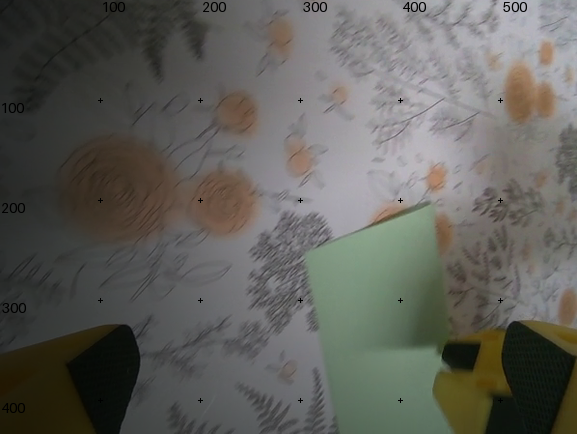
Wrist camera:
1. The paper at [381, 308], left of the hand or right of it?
right
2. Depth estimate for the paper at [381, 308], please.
22.2 cm
